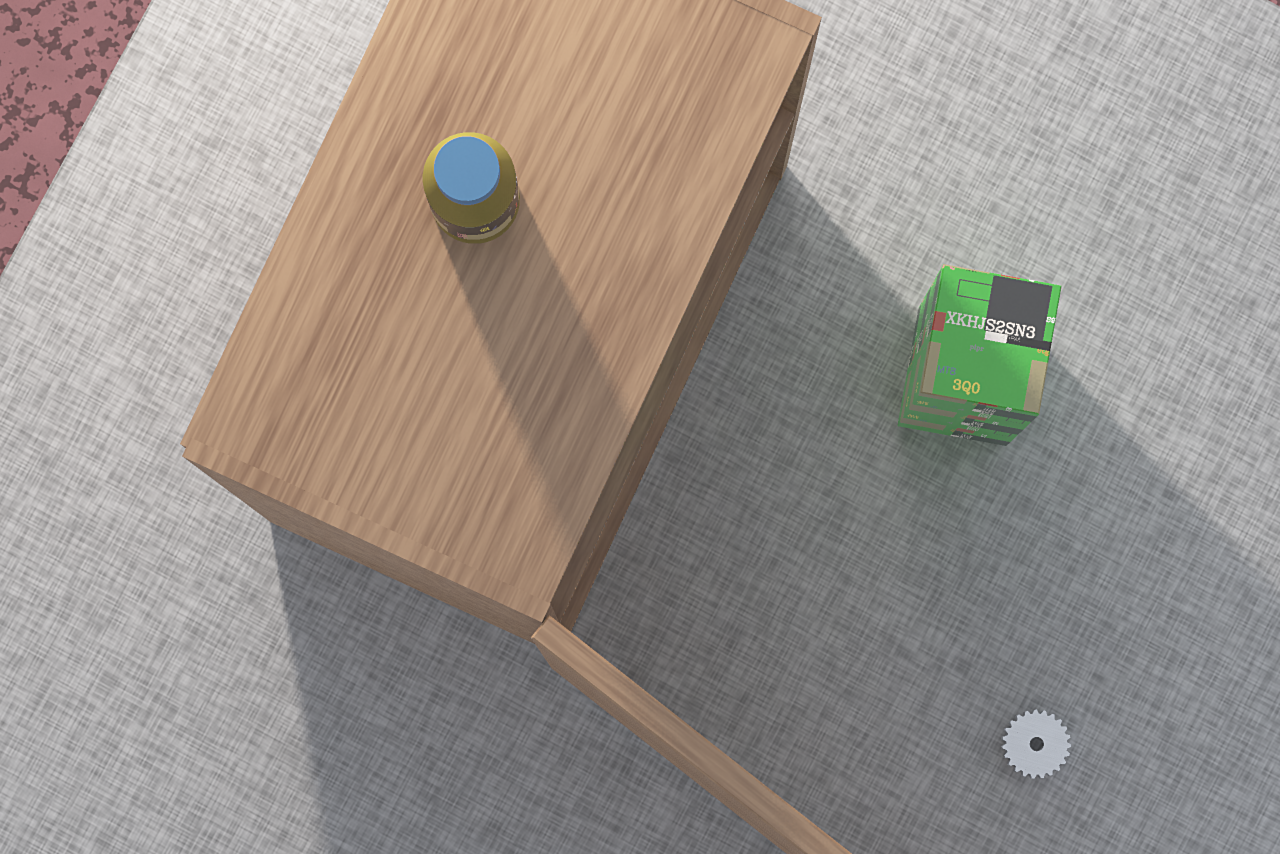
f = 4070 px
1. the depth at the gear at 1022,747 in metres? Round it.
2.4 metres
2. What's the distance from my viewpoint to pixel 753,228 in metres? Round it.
2.4 metres
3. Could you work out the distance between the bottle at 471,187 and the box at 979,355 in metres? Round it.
0.4 metres
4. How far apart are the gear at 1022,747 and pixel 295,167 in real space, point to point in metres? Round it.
0.6 metres
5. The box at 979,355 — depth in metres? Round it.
2.2 metres
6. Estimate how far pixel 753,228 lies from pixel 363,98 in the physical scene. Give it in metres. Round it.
0.5 metres
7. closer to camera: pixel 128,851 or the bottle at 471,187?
the bottle at 471,187
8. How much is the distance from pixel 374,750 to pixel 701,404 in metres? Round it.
0.3 metres
